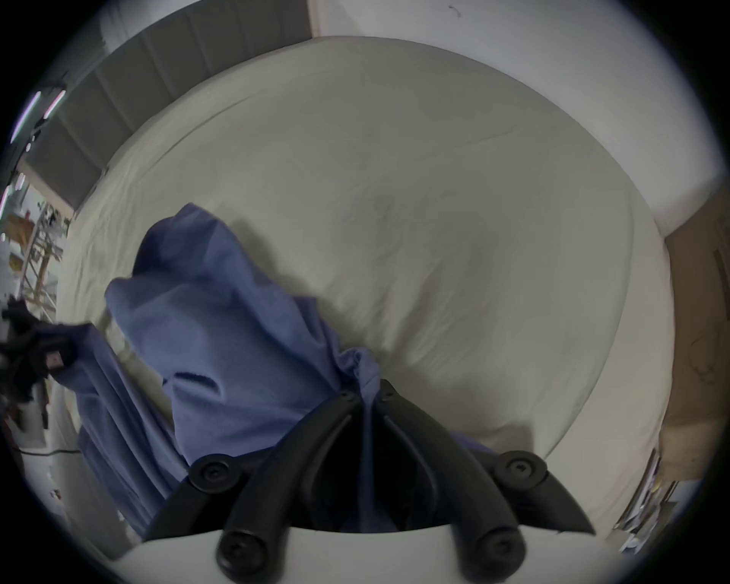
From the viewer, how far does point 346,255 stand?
112mm

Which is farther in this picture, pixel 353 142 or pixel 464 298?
pixel 353 142

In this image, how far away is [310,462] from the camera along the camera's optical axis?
5.1 centimetres

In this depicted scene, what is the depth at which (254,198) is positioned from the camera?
0.412 feet

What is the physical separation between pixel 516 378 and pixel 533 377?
13 mm

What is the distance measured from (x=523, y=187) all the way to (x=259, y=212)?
20.1 cm

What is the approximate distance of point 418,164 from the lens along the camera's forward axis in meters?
0.13

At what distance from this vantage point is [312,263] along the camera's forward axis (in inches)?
4.37

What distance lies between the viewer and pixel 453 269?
0.361 feet

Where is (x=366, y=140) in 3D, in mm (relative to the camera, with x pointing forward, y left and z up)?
(142, -2, 118)

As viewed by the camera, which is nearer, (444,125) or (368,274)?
(368,274)

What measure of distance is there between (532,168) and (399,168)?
0.14 metres

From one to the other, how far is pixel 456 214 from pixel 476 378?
9.5 cm

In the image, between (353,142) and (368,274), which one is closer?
(368,274)

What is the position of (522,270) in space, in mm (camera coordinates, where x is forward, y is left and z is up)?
(111, -98, 14)

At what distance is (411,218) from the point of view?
119 mm

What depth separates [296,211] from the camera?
4.76 inches
